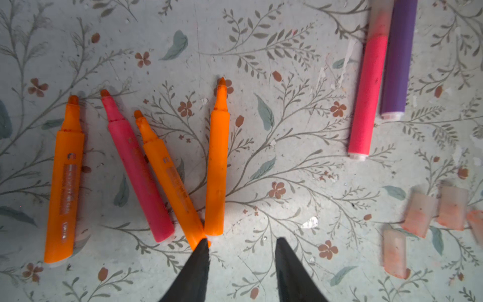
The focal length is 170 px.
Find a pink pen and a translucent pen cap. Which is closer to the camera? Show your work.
Pink pen: pixel (123, 135), depth ≈ 12.7 cm
Translucent pen cap: pixel (423, 206), depth ≈ 15.4 cm
Compare the depths: 12.7 < 15.4
Answer: pink pen
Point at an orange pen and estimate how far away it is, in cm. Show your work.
Pixel: (69, 143)
Opposite edges: (57, 262), (74, 95)
Apparent size = √((74 − 57)² + (262 − 95)²) = 168 px
True size ≈ 11.9 cm
Depth = focal length × true size ÷ apparent size = 170 × 11.9 ÷ 168 = 12.0 cm
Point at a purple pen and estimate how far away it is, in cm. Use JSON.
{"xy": [401, 34], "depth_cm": 14.4}
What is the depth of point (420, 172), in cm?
16.3
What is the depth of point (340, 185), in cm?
15.7
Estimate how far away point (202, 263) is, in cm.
7.7
